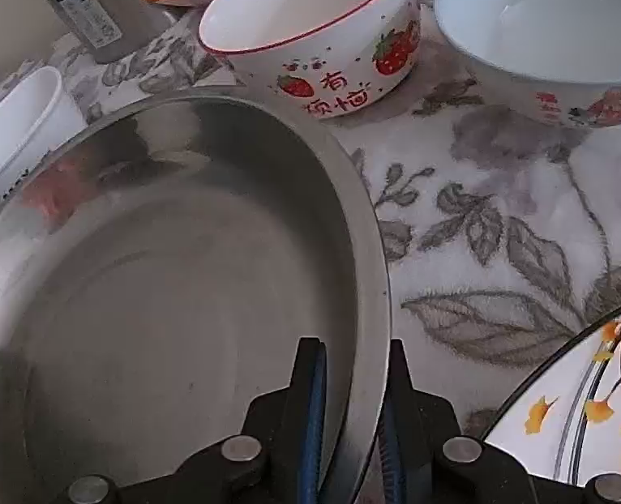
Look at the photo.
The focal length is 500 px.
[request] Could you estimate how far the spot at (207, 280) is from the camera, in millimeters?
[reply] It's about 183 millimeters away.
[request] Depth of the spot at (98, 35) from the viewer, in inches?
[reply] The spot at (98, 35) sits about 15 inches away.
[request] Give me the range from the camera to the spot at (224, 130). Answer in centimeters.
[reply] Depth: 19 centimeters.
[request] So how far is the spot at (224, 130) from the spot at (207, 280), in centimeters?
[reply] approx 6 centimeters
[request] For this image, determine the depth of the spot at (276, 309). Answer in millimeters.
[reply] 163 millimeters, roughly.
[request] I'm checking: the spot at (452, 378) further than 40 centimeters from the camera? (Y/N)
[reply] N.
